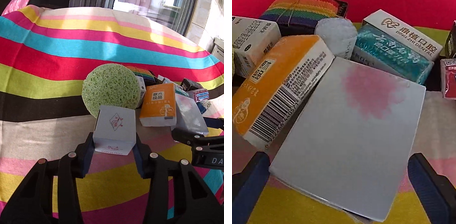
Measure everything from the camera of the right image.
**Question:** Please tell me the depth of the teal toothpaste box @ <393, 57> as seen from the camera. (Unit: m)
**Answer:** About 0.138 metres.

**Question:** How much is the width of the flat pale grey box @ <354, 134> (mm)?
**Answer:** About 63 millimetres.

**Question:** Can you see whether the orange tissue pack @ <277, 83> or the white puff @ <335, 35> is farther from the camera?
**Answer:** The white puff.

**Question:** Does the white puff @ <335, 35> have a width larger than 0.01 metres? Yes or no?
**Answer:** Yes.

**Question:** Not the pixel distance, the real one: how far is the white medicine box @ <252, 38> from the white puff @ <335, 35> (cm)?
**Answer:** About 6.5 centimetres.

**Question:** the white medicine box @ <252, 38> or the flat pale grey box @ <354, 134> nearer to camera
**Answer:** The flat pale grey box.

